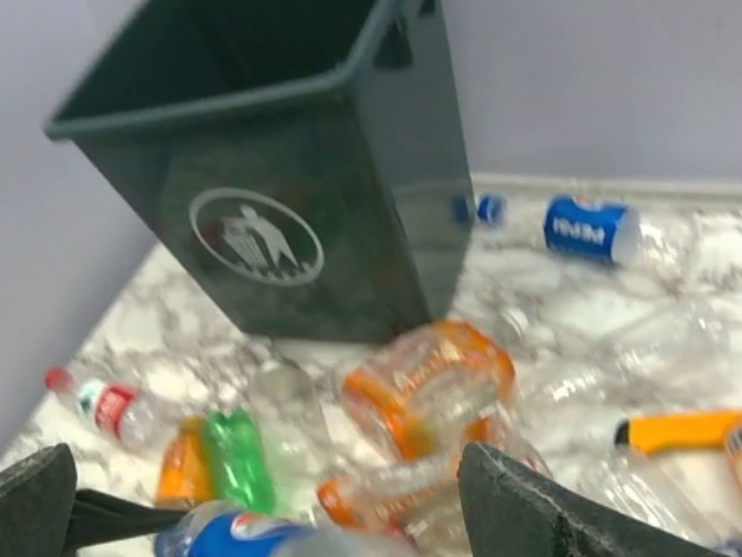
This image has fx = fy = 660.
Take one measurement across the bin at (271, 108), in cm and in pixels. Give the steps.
Real span ≈ 37.9 cm
Edges: (83, 152), (465, 152)
Span in pixels = 465 - 83 = 382 px
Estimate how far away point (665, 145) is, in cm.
68.9
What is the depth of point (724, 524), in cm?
50.0
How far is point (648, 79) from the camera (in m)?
0.64
